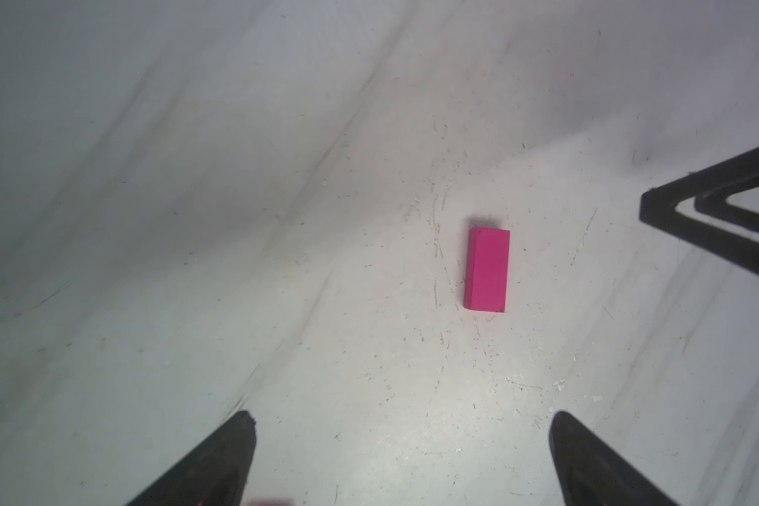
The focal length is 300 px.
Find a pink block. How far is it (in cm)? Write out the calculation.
Position in the image: (487, 261)
Edges: (484, 310), (489, 228)
Span in pixels = sqrt((489 - 484)^2 + (310 - 228)^2) = 82 px
Real span: about 5.9 cm
Depth = focal length * real span / span in pixels = 300 * 5.9 / 82 = 21.6 cm
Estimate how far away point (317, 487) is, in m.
0.22
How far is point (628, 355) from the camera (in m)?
0.26
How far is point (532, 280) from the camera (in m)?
0.25
